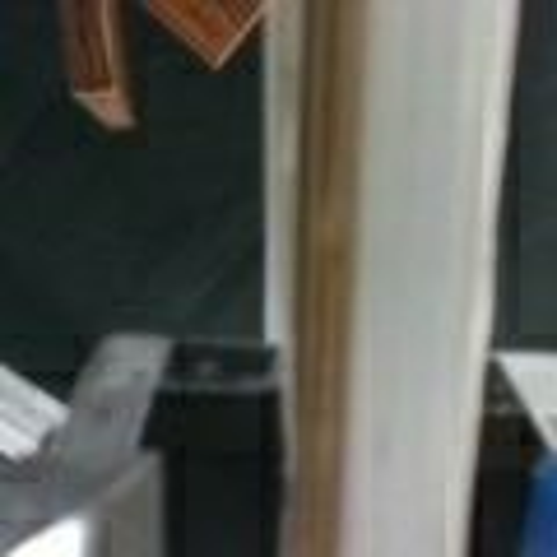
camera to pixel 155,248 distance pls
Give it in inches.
Estimated at 27 in.
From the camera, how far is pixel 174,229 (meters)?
Estimated at 0.68 m.
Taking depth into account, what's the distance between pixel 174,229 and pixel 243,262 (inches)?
Straight line: 3 in.
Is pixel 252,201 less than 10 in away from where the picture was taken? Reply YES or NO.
NO
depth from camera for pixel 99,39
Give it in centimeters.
21 cm or so.
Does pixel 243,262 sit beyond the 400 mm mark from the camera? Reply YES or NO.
YES
